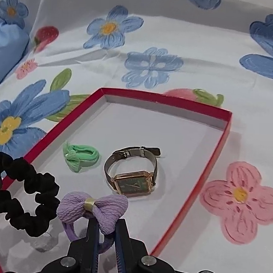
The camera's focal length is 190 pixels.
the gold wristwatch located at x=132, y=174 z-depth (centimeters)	17.5
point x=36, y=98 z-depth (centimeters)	36.7
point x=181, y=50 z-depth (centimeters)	32.7
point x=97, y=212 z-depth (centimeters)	11.4
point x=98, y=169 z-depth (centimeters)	22.0
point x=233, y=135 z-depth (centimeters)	20.9
